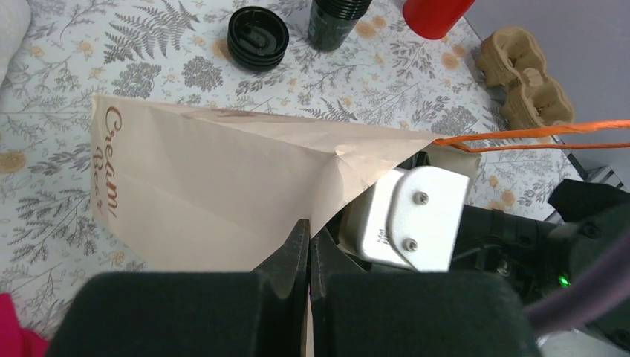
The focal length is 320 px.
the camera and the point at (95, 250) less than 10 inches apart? nope
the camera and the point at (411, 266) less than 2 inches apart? nope
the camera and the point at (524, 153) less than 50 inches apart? yep
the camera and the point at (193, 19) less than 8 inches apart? nope
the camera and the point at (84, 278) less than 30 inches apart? yep
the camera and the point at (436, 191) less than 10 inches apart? yep
